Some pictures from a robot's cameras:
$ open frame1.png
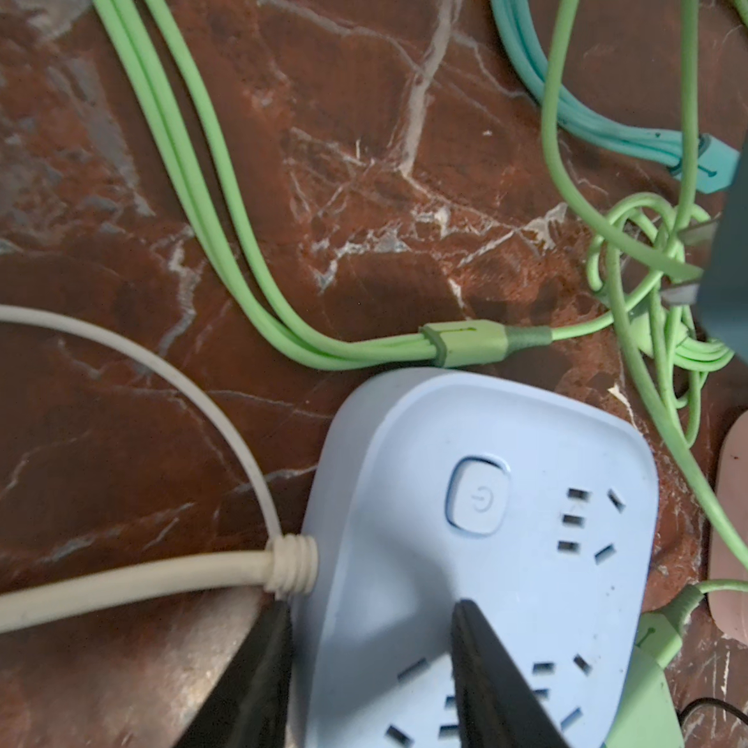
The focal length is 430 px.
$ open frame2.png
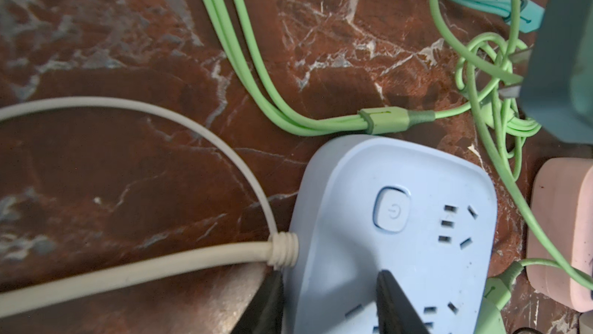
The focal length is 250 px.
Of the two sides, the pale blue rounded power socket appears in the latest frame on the right.
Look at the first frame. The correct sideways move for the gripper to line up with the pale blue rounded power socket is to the right.
